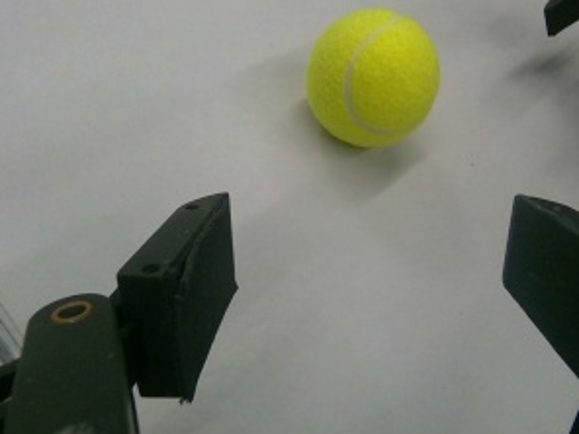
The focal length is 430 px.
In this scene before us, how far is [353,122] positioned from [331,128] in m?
0.015

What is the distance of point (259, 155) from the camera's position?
0.705ft

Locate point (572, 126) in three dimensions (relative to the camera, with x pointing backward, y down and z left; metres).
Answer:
(-0.295, -0.067, -0.208)

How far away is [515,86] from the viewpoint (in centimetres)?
30.1

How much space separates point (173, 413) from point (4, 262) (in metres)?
0.083

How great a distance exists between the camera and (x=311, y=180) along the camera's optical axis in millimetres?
215

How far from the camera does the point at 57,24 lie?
0.226 meters

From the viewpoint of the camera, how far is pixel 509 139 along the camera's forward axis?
0.270m

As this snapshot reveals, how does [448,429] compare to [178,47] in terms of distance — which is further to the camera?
[178,47]

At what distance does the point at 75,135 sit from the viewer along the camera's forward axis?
0.646ft

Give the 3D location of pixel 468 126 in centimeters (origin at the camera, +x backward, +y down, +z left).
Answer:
(-26.6, -5.9, -11.6)

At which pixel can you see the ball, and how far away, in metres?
(374,77), 0.181 metres

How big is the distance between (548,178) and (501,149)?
0.119 feet

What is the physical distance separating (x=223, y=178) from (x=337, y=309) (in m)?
0.080

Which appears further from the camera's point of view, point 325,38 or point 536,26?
point 536,26

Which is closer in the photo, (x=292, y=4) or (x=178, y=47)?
(x=178, y=47)

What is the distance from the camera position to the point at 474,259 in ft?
0.705

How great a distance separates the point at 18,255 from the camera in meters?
0.167
